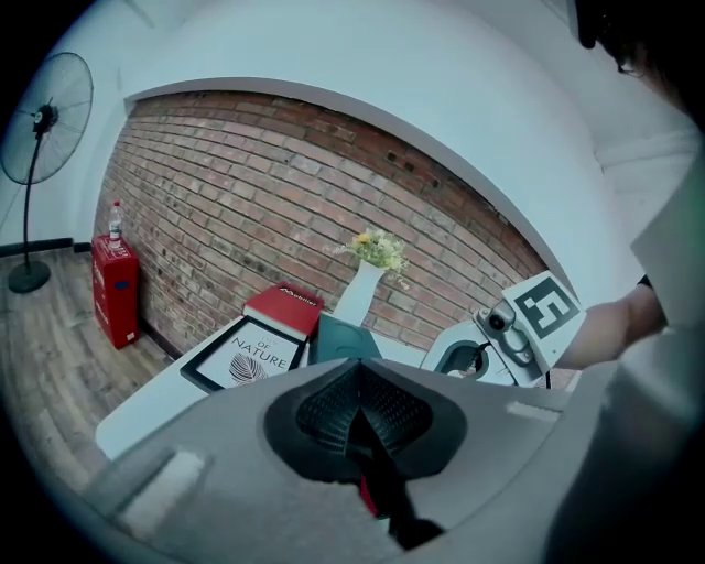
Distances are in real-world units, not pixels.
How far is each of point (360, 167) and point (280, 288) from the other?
50.3cm

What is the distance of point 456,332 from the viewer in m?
0.168

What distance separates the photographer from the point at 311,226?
0.561 m

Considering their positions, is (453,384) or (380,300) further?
(380,300)

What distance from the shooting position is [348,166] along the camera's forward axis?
1.743 feet

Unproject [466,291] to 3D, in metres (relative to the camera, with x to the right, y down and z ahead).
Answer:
(0.473, 0.058, 0.625)

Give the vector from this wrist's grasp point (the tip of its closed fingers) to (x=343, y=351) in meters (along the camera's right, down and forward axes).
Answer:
(-0.030, 0.090, 0.193)

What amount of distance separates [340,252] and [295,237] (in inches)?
6.74

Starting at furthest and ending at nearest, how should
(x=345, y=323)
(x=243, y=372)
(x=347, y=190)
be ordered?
(x=347, y=190), (x=345, y=323), (x=243, y=372)

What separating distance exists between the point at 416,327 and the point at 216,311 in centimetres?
86.2

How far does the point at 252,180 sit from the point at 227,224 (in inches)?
7.77

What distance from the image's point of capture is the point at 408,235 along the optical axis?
0.580 metres

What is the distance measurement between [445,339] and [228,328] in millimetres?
372

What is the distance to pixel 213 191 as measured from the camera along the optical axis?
0.514 m

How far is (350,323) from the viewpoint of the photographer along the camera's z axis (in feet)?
1.608

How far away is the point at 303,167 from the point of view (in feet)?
1.719

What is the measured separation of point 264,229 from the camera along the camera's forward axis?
0.554m

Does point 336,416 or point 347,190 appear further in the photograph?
point 347,190

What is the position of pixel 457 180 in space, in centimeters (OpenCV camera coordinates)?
(41.3, -39.2, 54.8)

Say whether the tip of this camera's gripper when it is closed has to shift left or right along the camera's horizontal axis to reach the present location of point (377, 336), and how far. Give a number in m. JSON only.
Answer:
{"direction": "right", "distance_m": 0.080}

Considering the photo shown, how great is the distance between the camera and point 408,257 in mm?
594

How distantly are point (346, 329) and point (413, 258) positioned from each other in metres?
0.369

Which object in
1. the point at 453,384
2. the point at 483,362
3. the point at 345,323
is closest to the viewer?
the point at 453,384

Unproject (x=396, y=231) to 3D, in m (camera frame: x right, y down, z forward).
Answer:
(0.149, -0.165, 0.577)

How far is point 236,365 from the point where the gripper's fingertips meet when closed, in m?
0.239

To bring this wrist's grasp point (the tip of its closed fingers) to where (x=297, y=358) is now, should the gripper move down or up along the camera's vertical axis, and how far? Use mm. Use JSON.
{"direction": "down", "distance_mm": 108}
